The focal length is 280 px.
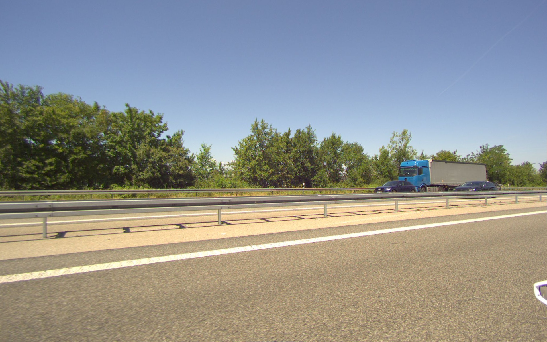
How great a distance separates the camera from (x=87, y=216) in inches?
351

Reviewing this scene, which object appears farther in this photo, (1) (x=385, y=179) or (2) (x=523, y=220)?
(1) (x=385, y=179)

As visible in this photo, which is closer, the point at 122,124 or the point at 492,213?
the point at 492,213

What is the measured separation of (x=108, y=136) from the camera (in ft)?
85.5

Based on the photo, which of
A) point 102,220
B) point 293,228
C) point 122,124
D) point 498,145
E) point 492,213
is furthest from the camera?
point 498,145

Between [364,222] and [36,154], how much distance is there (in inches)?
1014

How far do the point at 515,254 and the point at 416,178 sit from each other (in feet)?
97.8

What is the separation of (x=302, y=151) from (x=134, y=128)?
66.3 ft

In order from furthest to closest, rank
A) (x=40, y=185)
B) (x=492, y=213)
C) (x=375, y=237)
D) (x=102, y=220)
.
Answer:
(x=40, y=185) → (x=492, y=213) → (x=102, y=220) → (x=375, y=237)

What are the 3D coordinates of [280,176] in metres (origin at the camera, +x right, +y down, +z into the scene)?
(0.62, 0.48, 37.36)

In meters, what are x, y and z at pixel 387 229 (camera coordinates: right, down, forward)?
(2.94, 1.43, 7.37)

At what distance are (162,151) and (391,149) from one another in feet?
128

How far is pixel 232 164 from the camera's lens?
121 ft

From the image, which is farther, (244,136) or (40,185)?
(244,136)

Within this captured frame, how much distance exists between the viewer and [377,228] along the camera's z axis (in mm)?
7469

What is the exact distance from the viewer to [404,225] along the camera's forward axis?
8.13 meters

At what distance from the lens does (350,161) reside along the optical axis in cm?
4200

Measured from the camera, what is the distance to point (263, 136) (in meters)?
35.1

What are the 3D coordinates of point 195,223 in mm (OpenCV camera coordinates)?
(-2216, 1323, 7699)

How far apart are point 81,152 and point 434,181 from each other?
36.8 m

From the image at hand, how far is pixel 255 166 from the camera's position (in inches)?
1340

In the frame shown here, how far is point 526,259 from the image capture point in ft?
16.6

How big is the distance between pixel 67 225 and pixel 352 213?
343 inches
